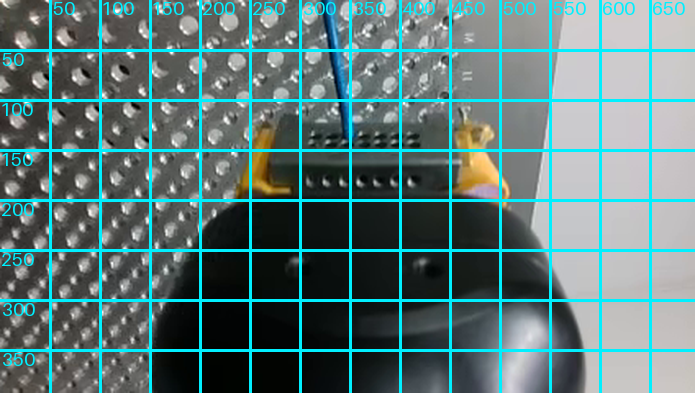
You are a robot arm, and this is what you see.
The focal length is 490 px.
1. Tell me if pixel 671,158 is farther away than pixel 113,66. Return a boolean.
true
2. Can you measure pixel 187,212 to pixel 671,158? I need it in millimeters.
864 millimeters
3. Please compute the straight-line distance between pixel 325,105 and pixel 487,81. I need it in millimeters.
92 millimeters
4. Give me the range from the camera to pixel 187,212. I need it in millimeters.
305 millimeters
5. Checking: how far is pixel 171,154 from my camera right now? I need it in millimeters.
286 millimeters
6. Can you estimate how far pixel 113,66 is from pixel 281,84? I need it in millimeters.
86 millimeters
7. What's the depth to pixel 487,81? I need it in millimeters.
277 millimeters
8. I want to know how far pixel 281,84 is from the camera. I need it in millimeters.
268 millimeters
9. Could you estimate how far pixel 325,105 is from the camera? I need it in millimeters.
277 millimeters
